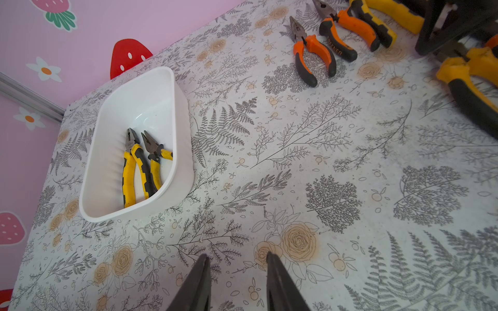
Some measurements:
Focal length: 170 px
1. Which half of the frame is the worse place to drop a tool that must not touch the yellow-and-black pliers seen at (156, 149), left or right?
left
2. If you had to point to where the yellow-and-black pliers seen at (156, 149) is, would you point right or left of centre?
left
